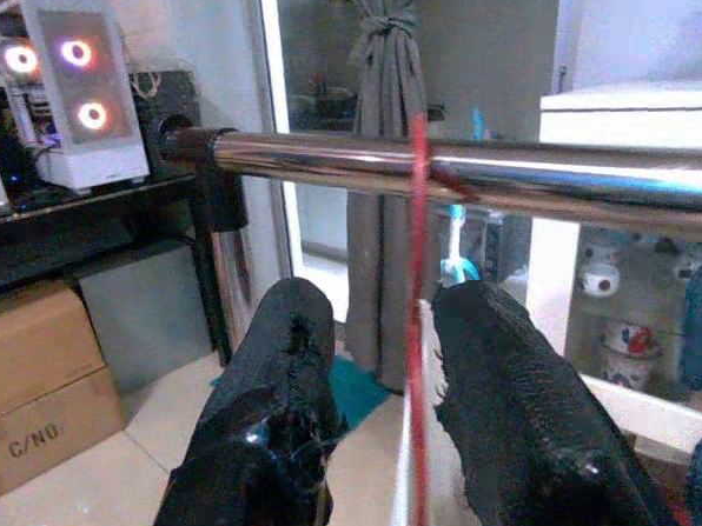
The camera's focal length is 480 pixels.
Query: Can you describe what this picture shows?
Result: Two dark gripper fingers reach toward a shiny metal bar with a thin red strand hanging from it, in a room with a computer, cardboard boxes, a curtain and a white cabinet.
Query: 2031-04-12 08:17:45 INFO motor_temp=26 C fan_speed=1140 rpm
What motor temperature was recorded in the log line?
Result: 26 C
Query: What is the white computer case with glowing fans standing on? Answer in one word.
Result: Desk
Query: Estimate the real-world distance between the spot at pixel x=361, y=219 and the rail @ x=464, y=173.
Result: 38.8 inches
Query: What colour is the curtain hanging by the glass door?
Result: Grey
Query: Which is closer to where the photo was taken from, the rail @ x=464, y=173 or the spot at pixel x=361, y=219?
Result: the rail @ x=464, y=173
